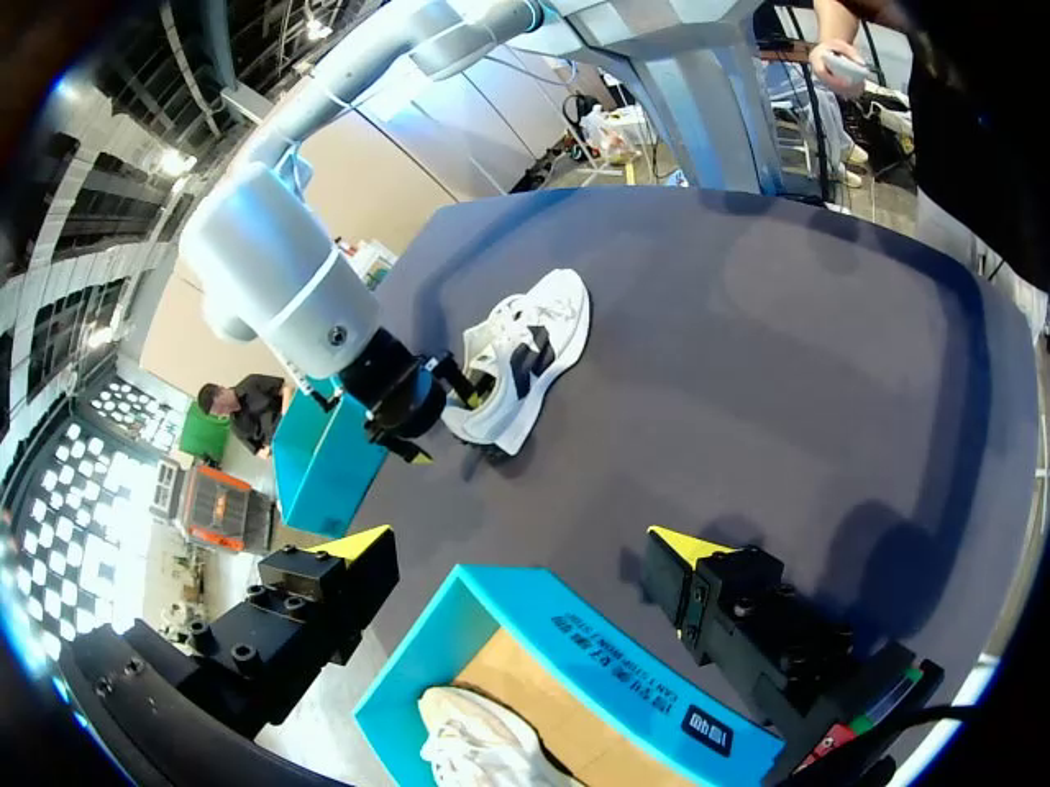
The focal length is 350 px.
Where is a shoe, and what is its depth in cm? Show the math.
Location: (530, 340)
Edge pixels: (472, 326), (555, 380)
Size in the image = sqrt((555 - 472)^2 + (380 - 326)^2) = 99 px
Real size ≈ 13.3 cm
Depth = focal length * real size / size in the image = 350 * 13.3 / 99 = 47.0 cm
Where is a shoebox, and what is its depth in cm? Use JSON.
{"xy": [570, 673], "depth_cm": 18.8}
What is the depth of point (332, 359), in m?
0.25
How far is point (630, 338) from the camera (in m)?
0.44
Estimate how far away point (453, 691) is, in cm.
31.3
